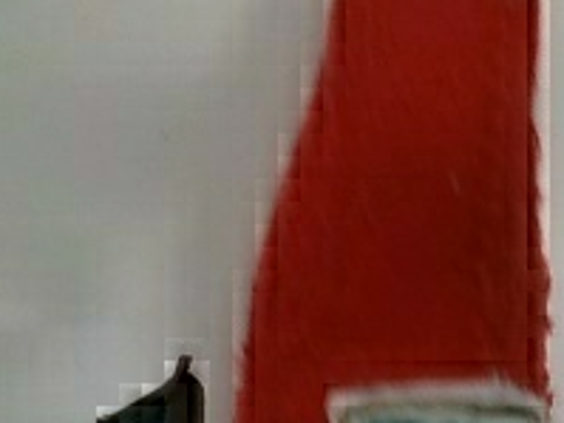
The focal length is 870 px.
Range to point column 361, row 205?
18.0 centimeters
how far away is point column 491, row 288 from the camera in this shot
17.6 centimeters
Report the depth value at point column 151, row 288.
19.9 centimeters
Let me know the depth of point column 307, row 276.
17.8 centimeters
